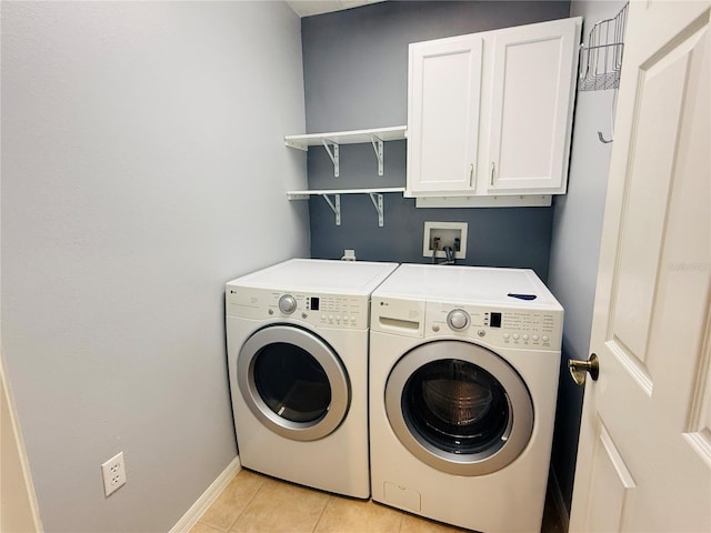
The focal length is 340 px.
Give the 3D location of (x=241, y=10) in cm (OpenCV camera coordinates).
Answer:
(-53, -119, 159)

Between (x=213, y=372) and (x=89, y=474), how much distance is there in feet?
1.79

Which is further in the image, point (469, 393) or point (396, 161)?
point (396, 161)

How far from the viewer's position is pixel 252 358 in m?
1.52

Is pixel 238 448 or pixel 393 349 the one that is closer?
pixel 393 349

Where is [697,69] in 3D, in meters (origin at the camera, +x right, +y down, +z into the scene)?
(0.48, -0.27, 0.48)

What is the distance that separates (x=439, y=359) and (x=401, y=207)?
3.55 feet

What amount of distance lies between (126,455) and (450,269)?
1.53 metres

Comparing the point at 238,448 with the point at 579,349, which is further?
the point at 238,448

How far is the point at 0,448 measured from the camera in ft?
2.59

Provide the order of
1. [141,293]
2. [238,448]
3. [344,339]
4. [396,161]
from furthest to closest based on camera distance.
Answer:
[396,161], [238,448], [344,339], [141,293]

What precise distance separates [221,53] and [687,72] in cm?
158

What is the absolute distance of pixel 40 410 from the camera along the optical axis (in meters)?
0.91

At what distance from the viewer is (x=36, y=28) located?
849 millimetres

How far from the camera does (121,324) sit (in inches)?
43.6

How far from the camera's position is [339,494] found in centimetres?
159

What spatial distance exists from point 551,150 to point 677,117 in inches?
43.0

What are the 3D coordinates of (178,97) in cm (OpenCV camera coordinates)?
(-66, -63, 128)

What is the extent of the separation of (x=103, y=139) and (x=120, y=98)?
150mm

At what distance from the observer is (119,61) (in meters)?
1.05

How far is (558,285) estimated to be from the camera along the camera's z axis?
1675 mm

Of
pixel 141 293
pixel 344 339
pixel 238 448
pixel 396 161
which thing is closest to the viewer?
pixel 141 293

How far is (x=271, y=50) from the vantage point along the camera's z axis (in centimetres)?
183
